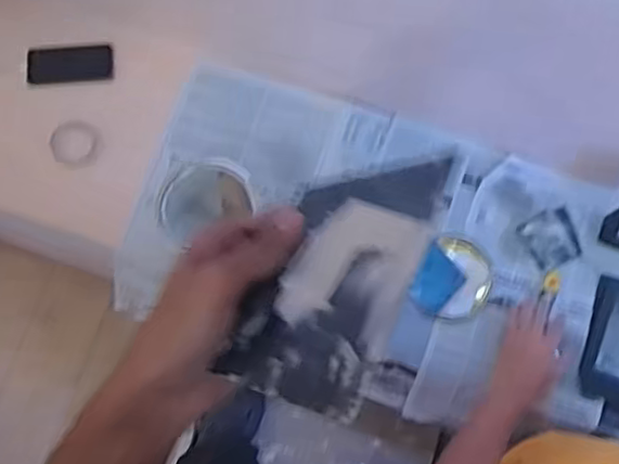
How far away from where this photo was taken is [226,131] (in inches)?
53.90

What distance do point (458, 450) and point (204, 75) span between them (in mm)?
823

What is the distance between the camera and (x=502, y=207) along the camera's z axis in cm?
132.7

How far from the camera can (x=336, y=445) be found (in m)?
1.462

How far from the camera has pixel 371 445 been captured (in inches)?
57.51

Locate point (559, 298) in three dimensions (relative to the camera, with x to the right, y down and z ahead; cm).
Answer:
(44.5, 11.9, 127.7)

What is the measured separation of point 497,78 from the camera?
4.319 ft

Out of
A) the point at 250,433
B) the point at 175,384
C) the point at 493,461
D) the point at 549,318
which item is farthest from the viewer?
the point at 250,433

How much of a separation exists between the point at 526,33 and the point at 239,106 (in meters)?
0.546

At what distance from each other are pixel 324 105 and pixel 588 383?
27.30 inches

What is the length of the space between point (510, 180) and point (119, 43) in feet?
2.613

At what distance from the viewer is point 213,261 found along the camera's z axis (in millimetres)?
371

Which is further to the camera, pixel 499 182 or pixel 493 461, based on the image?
pixel 499 182

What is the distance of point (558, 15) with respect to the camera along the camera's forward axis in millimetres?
1272

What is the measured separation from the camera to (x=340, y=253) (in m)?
0.356

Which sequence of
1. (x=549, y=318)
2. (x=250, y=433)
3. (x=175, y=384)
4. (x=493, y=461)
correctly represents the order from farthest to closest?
(x=250, y=433) → (x=549, y=318) → (x=493, y=461) → (x=175, y=384)

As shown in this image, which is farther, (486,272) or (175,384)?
(486,272)

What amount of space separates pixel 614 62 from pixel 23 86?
1105mm

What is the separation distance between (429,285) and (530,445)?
310 mm

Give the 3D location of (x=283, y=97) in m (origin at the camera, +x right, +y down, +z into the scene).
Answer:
(-0.050, -0.260, 1.378)

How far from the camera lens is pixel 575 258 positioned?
1292mm

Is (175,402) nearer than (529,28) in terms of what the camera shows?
Yes

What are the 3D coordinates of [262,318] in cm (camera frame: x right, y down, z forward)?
(-2.3, 4.3, 35.5)
